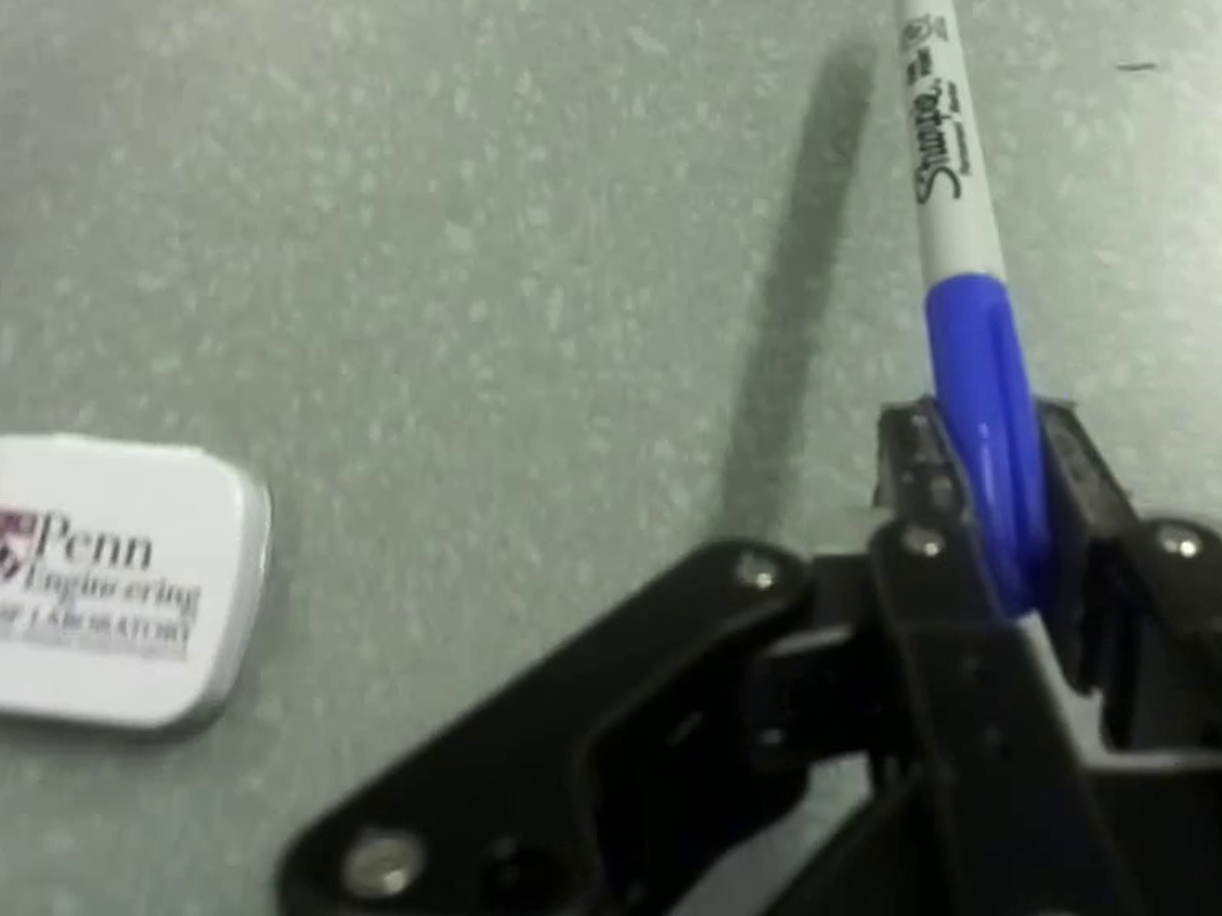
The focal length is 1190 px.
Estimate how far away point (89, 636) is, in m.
0.217
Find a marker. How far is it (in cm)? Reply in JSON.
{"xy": [980, 364], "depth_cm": 16.2}
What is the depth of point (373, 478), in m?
0.235
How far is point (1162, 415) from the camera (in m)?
0.232
